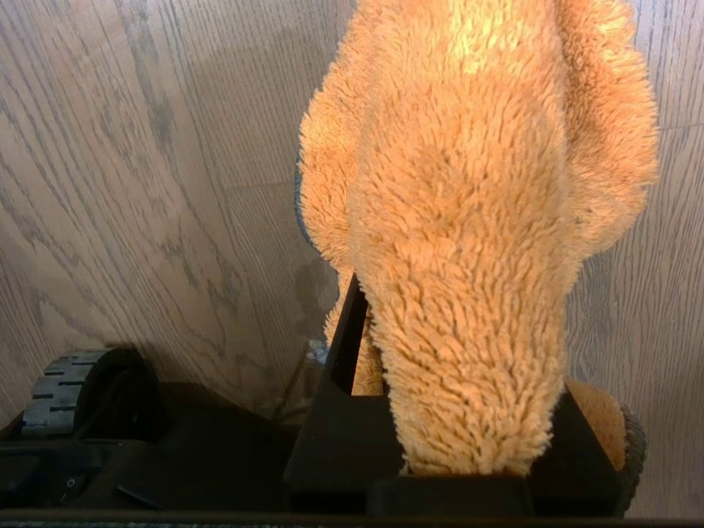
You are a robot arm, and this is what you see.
Looking through the camera, pixel (14,325) is about 22.1 inches away.
The distance between the lens and pixel (659,351) is 20.6 inches.
The distance between the lens and pixel (286,98) is 17.3 inches.
The distance separating pixel (85,460) and pixel (82,34) is roughly 14.4 inches.
The image puts pixel (40,327) at a depth of 22.1 inches.
Subtracting the depth of pixel (85,460) from that of pixel (12,248) gives 4.5 inches.
The z-distance from the camera to pixel (82,34) is 16.9 inches.
